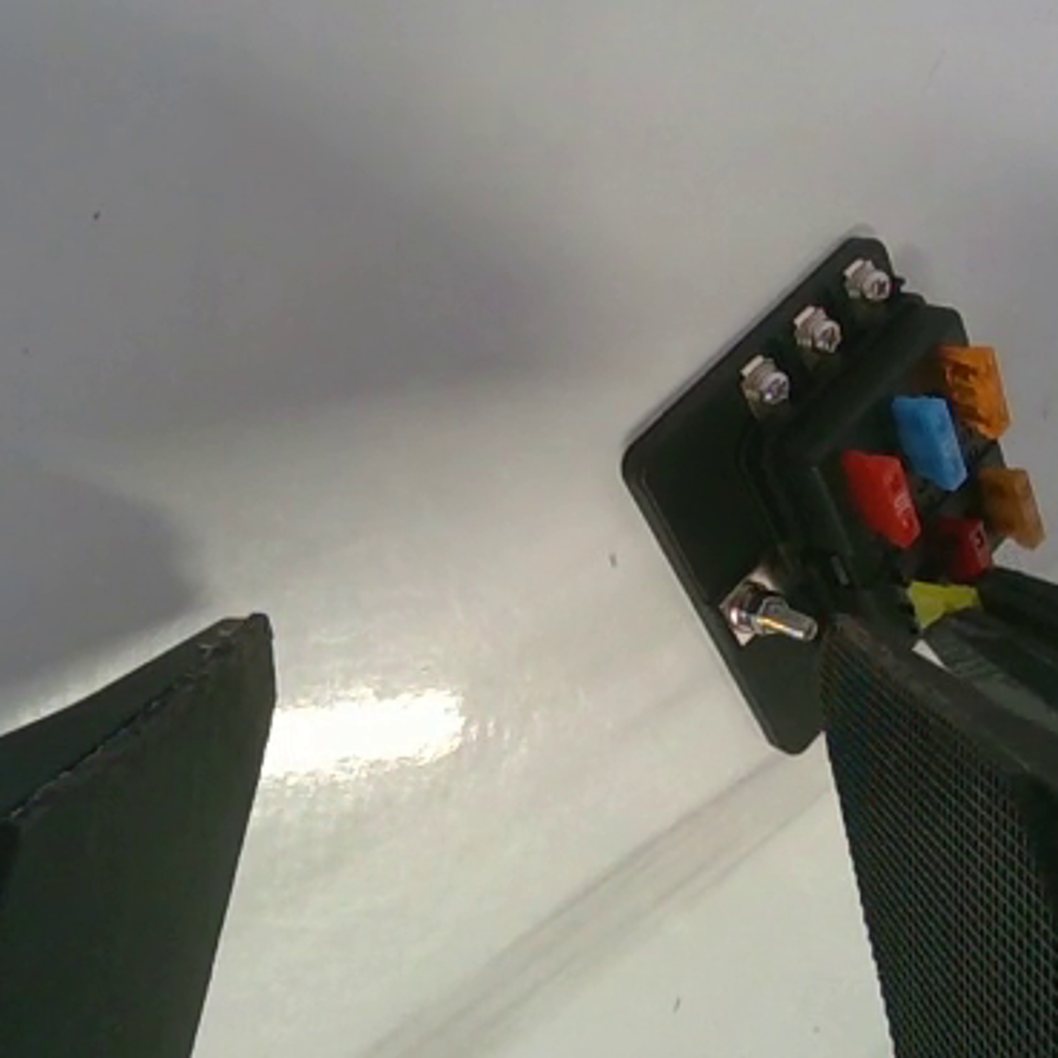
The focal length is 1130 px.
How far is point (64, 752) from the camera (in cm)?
9.6
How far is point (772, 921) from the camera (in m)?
0.249
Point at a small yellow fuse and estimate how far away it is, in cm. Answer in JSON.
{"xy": [1007, 491], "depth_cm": 21.4}
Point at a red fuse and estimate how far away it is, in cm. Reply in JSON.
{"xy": [878, 483], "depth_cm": 19.0}
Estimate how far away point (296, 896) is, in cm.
17.6
